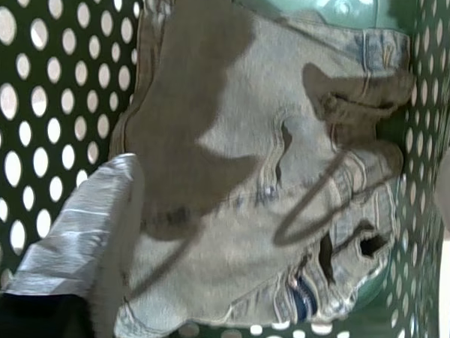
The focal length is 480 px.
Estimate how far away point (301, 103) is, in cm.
37.3
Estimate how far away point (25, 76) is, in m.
0.22
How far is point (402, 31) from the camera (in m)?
0.38
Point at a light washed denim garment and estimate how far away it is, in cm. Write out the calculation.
Location: (266, 92)
Opposite edges: (237, 325), (273, 17)
Span in the image = √((273 - 237)² + (325 - 17)²) = 310 px
Physical span ≈ 23.3 cm
Distance = focal length · physical span / span in the image = 480 · 23.3 / 310 = 36.1 cm
